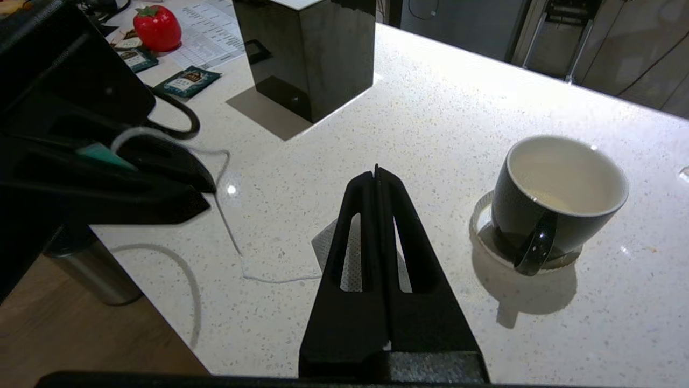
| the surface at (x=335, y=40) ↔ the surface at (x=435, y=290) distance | 41 centimeters |
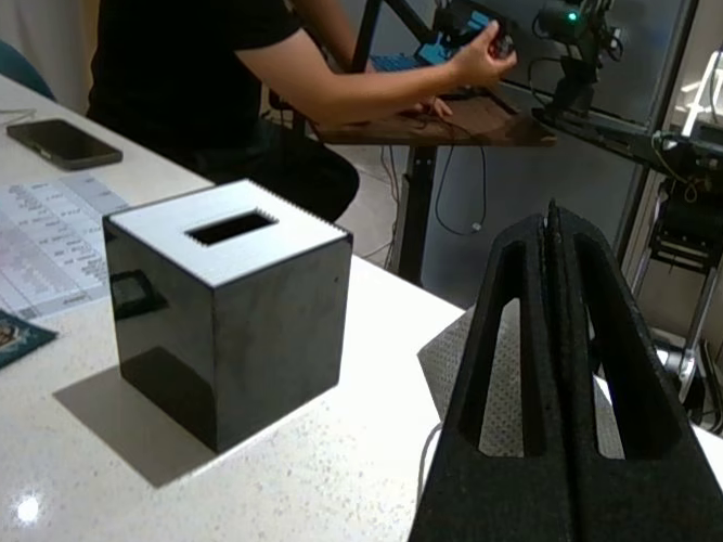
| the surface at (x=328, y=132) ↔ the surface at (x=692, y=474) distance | 130 centimeters |
